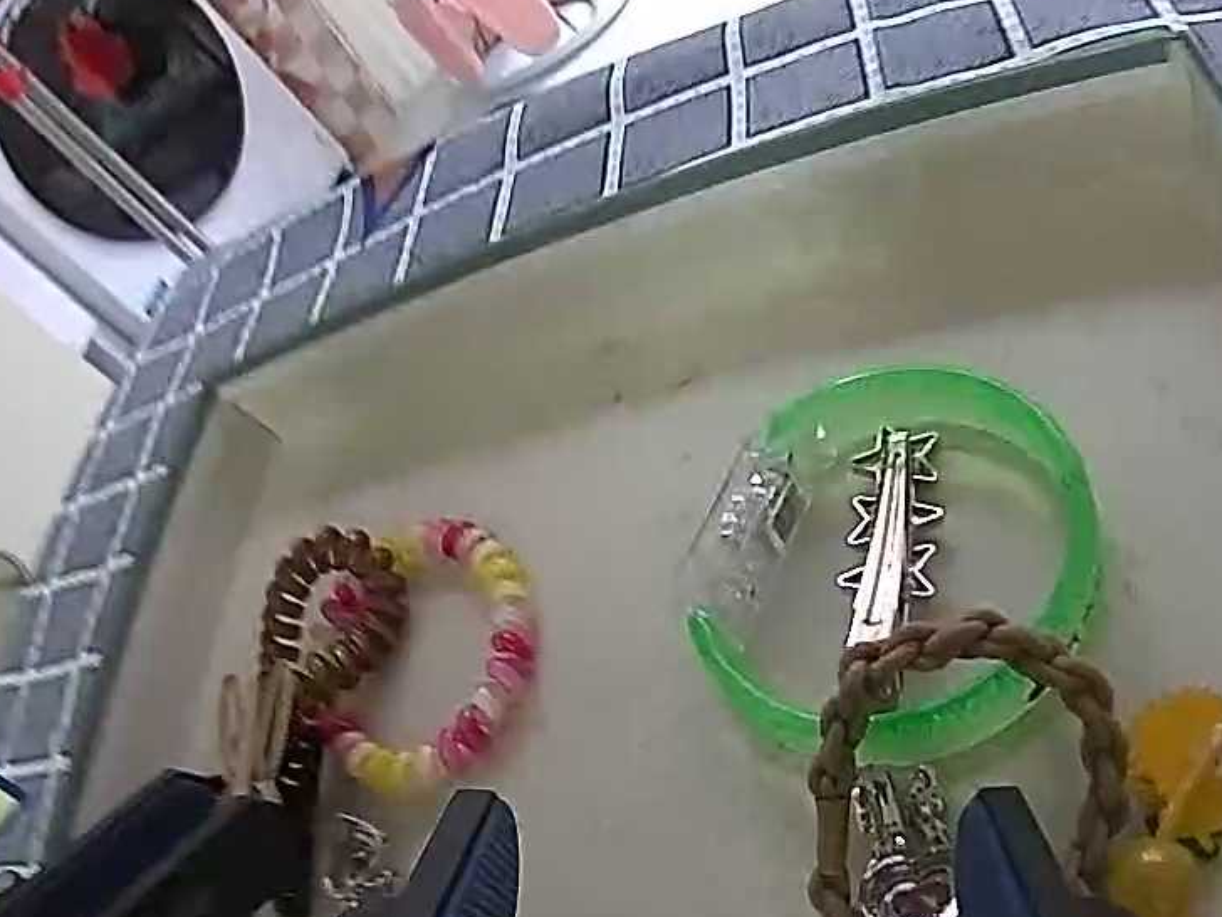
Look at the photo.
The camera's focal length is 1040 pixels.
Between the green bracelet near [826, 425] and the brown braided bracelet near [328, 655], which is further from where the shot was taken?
brown braided bracelet
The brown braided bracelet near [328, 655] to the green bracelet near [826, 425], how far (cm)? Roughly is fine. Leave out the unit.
13
